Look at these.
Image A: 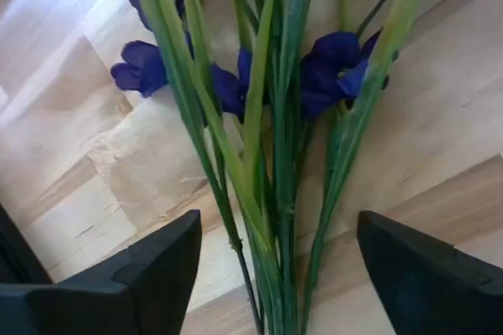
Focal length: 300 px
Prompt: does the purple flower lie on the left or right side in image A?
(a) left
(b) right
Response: b

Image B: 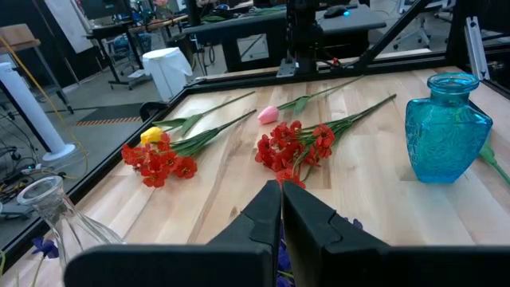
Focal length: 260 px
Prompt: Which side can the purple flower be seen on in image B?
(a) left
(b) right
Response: a

